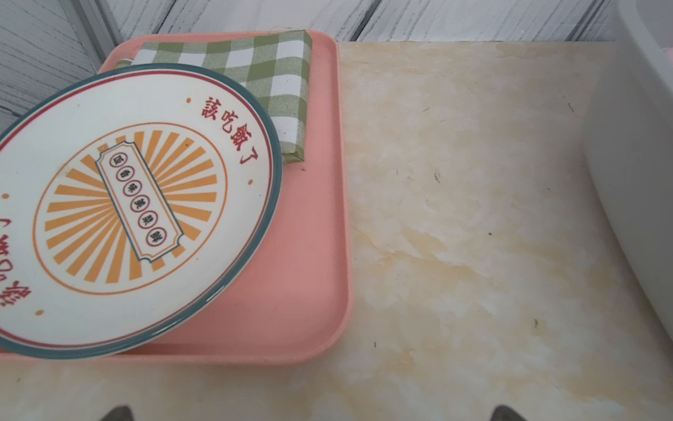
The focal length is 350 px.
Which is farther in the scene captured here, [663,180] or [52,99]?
[52,99]

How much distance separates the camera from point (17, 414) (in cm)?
15.5

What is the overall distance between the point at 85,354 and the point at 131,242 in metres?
0.066

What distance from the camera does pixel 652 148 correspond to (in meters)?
0.184

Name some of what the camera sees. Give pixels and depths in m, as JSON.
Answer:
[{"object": "pink tray", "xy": [307, 291], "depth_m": 0.200}, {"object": "patterned plate", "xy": [110, 208], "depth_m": 0.213}, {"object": "green checked cloth", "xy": [263, 72], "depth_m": 0.298}]

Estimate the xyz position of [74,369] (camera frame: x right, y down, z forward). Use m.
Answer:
(-0.135, 0.077, 0.168)

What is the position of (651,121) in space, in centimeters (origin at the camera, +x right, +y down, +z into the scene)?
(14.6, -3.9, 18.4)

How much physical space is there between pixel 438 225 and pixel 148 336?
6.96 inches

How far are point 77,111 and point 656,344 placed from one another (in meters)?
0.381

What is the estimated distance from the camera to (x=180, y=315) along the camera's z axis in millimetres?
165

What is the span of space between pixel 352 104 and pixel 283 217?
12.6cm

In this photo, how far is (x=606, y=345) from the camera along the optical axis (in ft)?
0.642

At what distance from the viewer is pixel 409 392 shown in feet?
0.572

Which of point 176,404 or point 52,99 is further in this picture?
point 52,99

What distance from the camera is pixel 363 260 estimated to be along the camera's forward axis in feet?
0.708

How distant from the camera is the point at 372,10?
1.204ft

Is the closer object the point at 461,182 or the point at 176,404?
the point at 176,404

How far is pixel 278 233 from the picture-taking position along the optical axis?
0.221 metres
